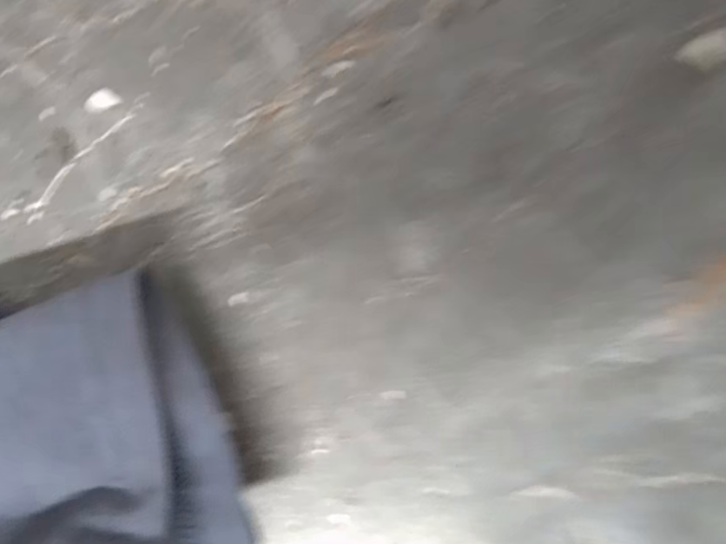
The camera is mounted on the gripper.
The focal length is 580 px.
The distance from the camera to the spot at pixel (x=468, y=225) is 0.175 m.
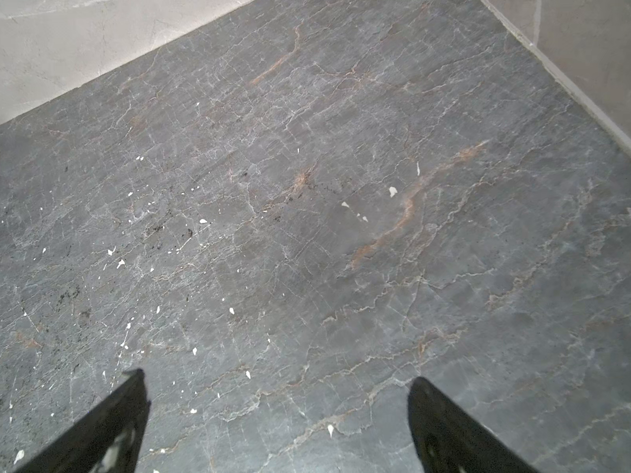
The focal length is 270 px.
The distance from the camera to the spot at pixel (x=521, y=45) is 0.318 m.
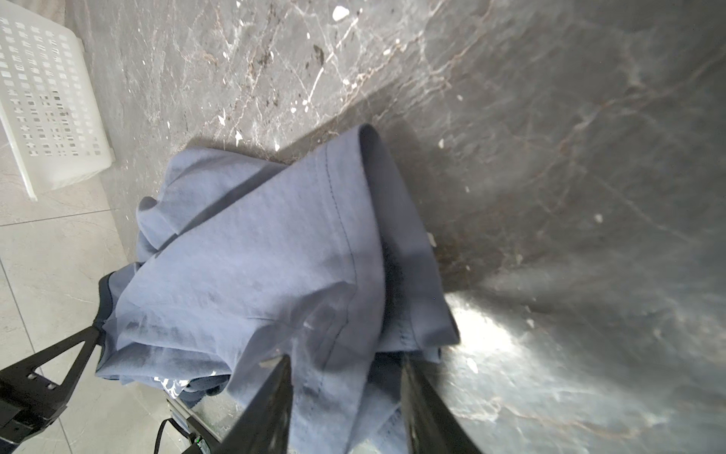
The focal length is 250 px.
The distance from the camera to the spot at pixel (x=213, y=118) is 0.204 m.
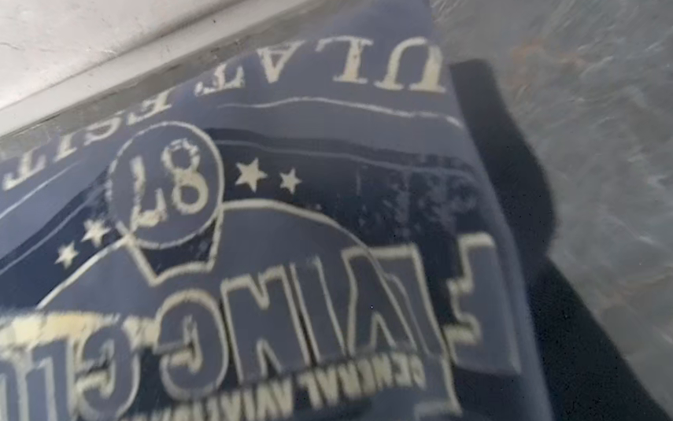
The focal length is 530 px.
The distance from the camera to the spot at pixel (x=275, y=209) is 0.150 m.
